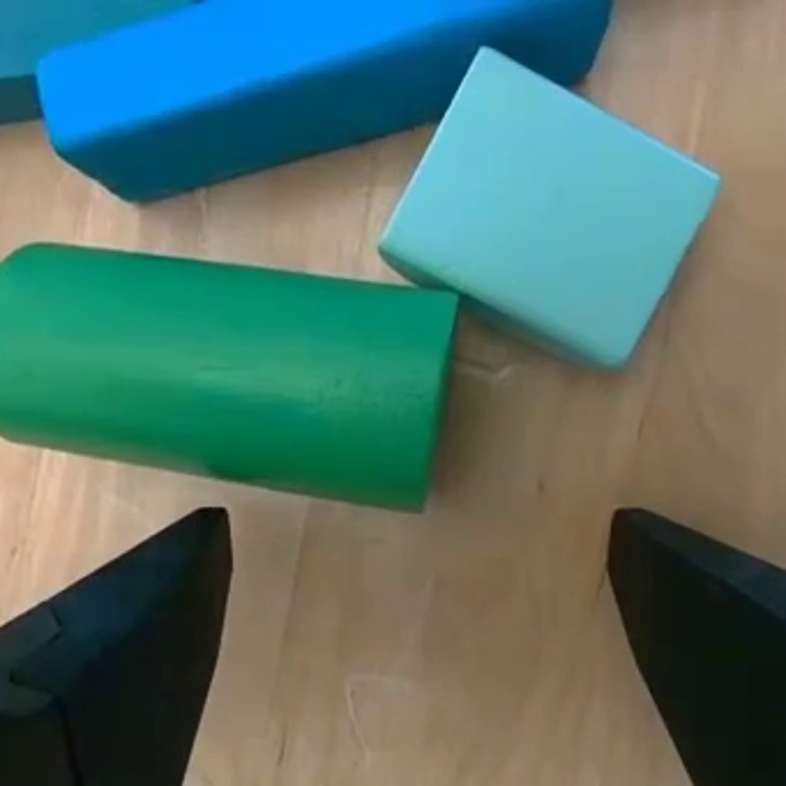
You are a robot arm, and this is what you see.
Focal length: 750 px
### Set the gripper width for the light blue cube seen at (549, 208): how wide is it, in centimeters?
My estimate is 3.6cm.

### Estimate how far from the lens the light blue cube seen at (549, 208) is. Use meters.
I'd say 0.096m.

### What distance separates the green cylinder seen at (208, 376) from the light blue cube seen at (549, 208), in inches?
Estimated: 1.9in.

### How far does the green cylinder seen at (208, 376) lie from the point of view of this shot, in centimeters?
It's about 9.2cm away.

